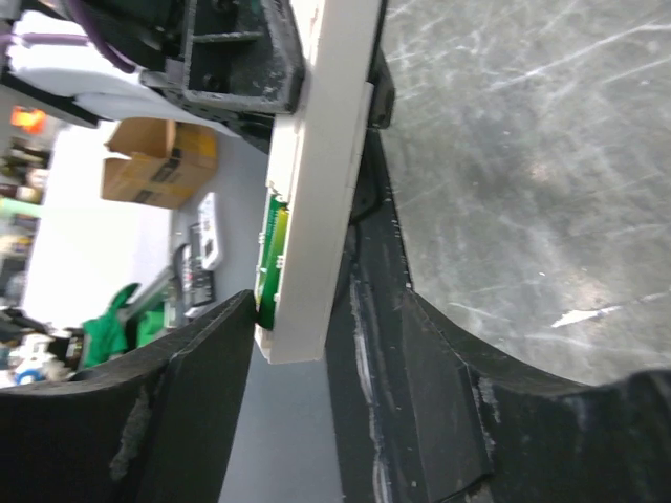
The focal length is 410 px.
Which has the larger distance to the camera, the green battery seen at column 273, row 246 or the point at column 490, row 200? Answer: The point at column 490, row 200.
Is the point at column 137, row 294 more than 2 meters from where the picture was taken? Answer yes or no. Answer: No.
